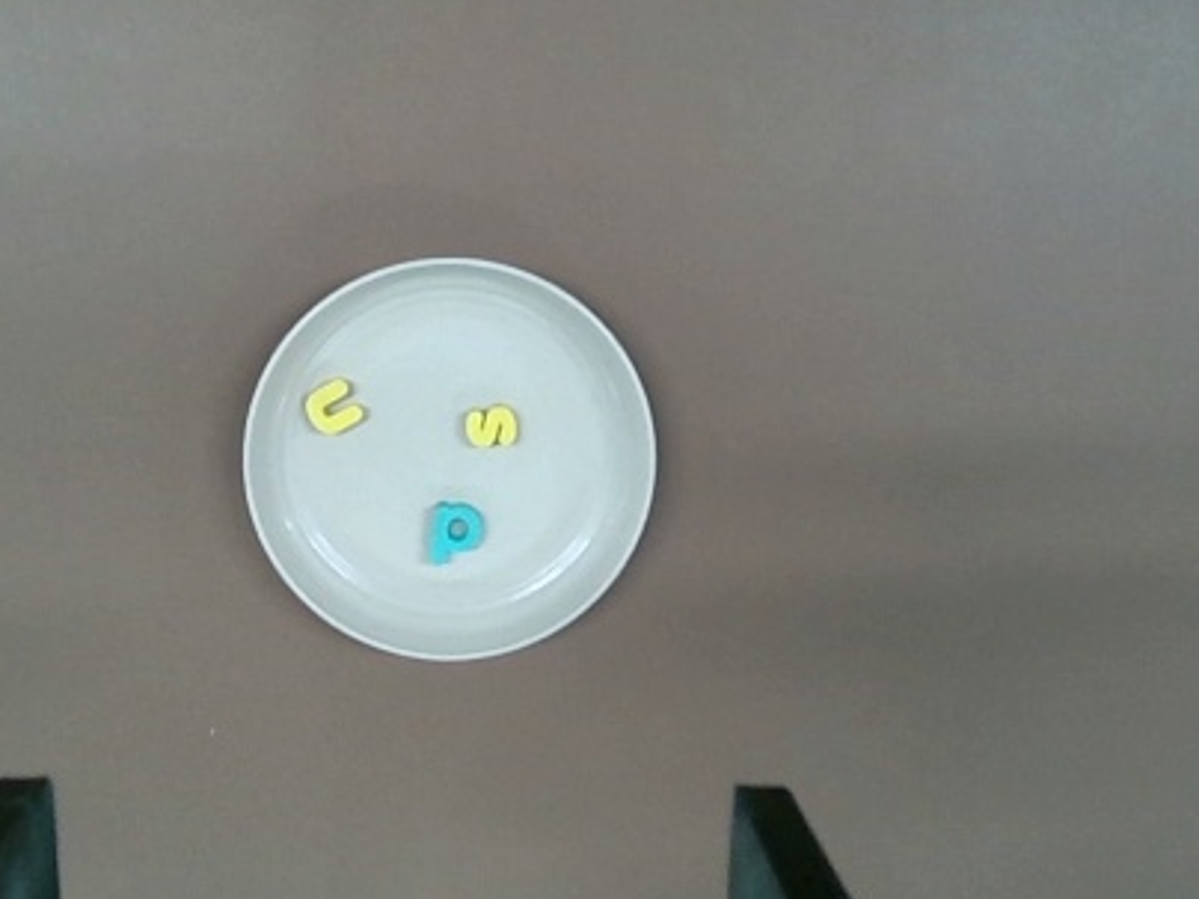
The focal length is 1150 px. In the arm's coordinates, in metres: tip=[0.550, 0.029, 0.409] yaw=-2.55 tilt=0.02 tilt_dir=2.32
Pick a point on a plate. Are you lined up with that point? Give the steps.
Plate: at (449, 449)
Going straight down, the gripper lands at: (446, 403)
Gap right in the picture ≈ 0.002 m
Gap up in the picture ≈ -0.023 m
Picture right, in the arm's axes = (cos(yaw), sin(yaw)) = (cos(-2.55), sin(-2.55)) = (-0.830, -0.558)
Picture up, in the arm's axes = (-sin(yaw), cos(yaw)) = (0.558, -0.830)
Move = gap right × picture right + gap up × picture up = 0.002 × (-0.830, -0.558) + (-0.023) × (0.558, -0.830) = (-0.014, 0.018) m
New position = tip + move = (0.550, 0.029) + (-0.014, 0.018) = (0.536, 0.047) m
Length of the move = √((-0.014)² + 0.018²) = 0.023 m
Lined up (within 0.02 m)? 0.023 ≥ 0.02, so no
